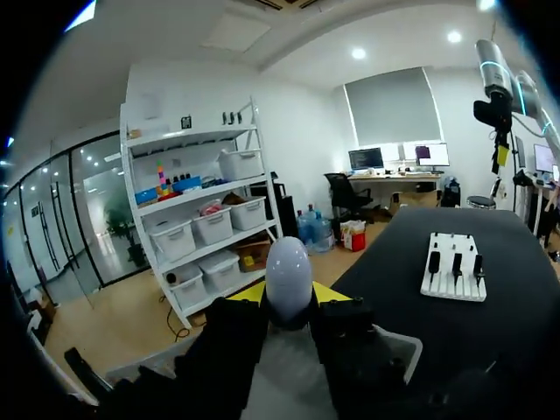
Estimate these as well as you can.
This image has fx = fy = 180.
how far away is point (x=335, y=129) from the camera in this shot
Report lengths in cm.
About 307.6 cm

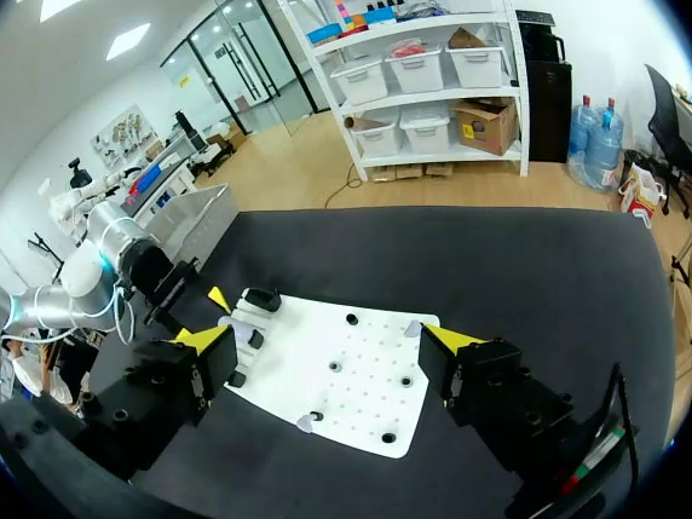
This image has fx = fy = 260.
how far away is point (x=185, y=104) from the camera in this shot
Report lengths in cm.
About 339.6 cm

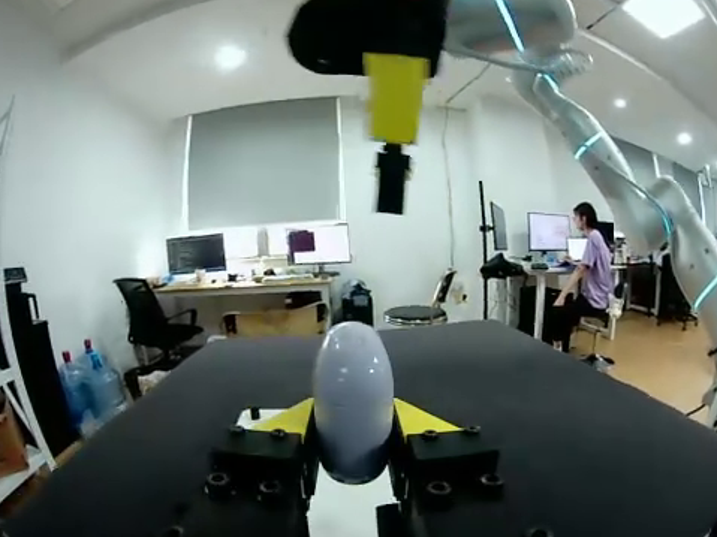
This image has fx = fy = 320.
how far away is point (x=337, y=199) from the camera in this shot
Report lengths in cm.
About 292.0 cm

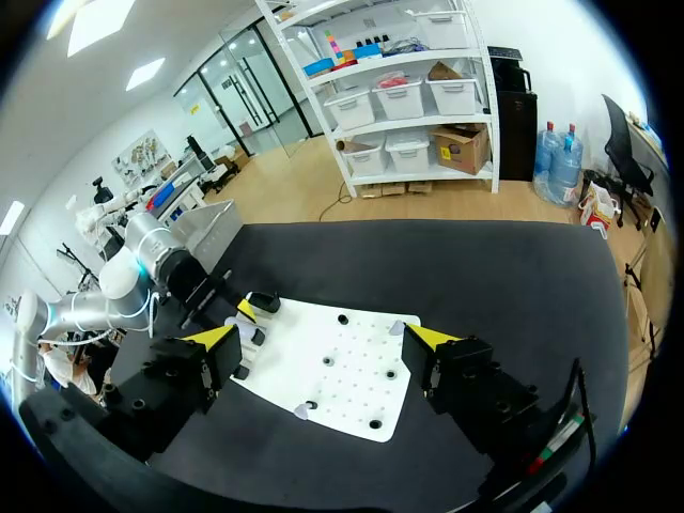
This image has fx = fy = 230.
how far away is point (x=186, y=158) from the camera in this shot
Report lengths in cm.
About 357.2 cm

